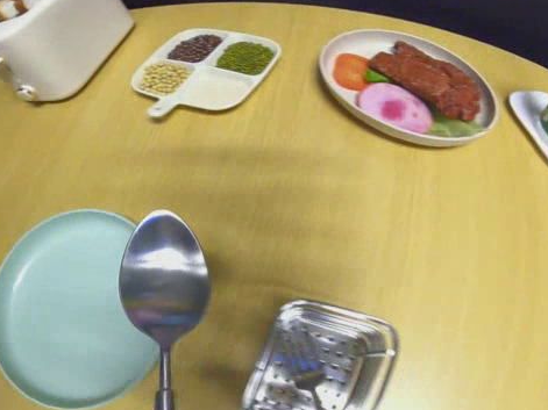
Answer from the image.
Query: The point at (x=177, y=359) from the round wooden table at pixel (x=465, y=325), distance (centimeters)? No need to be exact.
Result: 24
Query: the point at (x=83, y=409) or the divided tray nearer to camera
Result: point at (x=83, y=409)
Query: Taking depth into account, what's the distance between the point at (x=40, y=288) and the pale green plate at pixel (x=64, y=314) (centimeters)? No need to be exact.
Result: 4
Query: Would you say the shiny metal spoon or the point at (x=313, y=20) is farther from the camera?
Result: point at (x=313, y=20)
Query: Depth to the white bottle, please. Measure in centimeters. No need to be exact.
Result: can't see any white bottle
